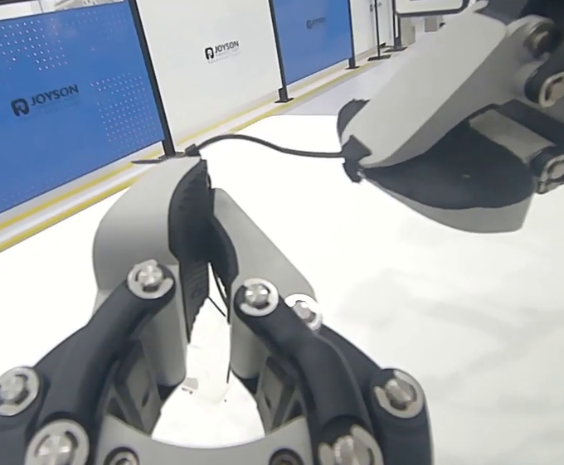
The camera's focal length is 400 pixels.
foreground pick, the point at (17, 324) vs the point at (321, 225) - the point at (17, 324)
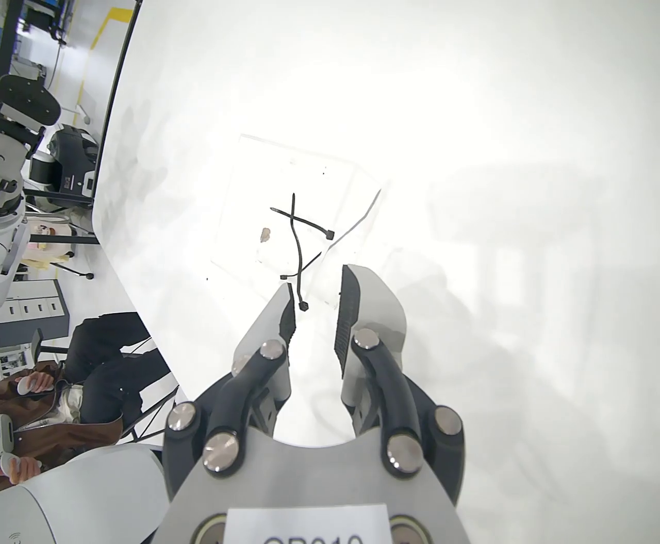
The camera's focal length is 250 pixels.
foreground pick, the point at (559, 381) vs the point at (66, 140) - the point at (559, 381)
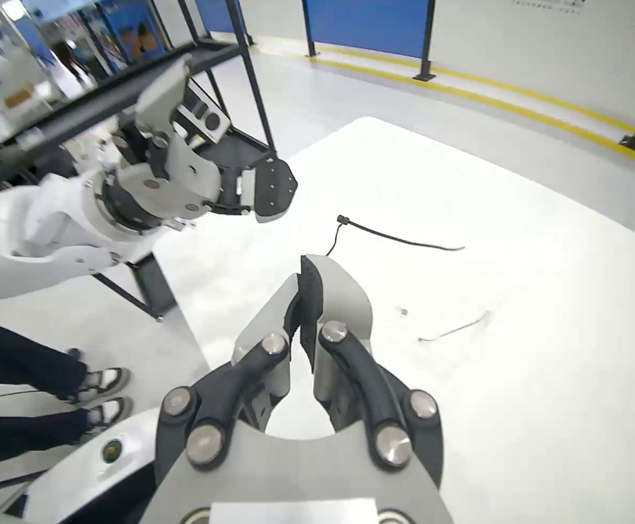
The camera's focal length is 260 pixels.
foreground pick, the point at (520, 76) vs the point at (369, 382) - the point at (369, 382)
